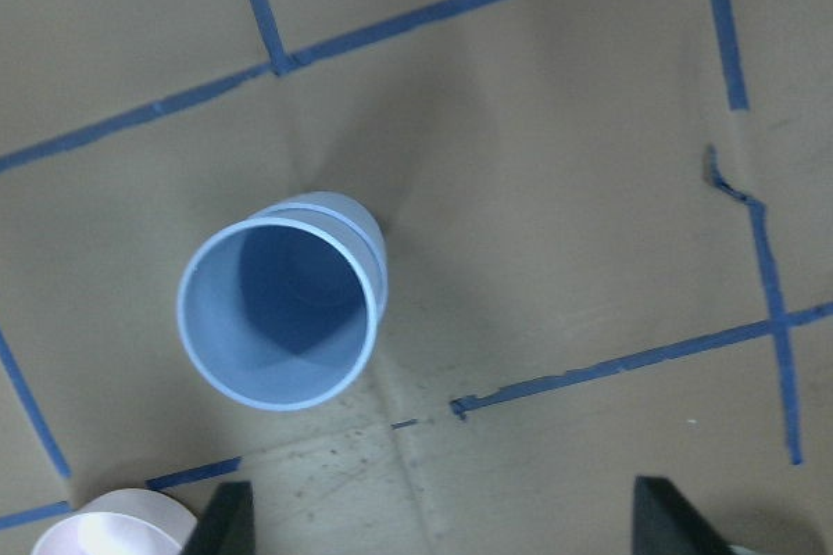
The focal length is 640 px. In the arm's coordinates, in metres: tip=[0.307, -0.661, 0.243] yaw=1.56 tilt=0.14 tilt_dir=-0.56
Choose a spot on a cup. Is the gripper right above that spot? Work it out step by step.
Cup: at (285, 292)
Going straight down, the gripper lands at: (440, 276)
Offset right in the picture ≈ -0.090 m
Offset up in the picture ≈ -0.003 m
Picture right, in the arm's axes = (cos(yaw), sin(yaw)) = (cos(1.56), sin(1.56)) = (0.011, 1.000)
Picture up, in the arm's axes = (-sin(yaw), cos(yaw)) = (-1.000, 0.011)
Move = offset right * picture right + offset up * picture up = -0.090 * (0.011, 1.000) + (-0.003) * (-1.000, 0.011) = (0.002, -0.090) m
Goal = tip + move = (0.307, -0.661) + (0.002, -0.090) = (0.309, -0.751) m
Length of the move = sqrt(0.002^2 + (-0.090)^2) = 0.090 m
Lined up (within 0.02 m)? 0.090 >= 0.02, so no
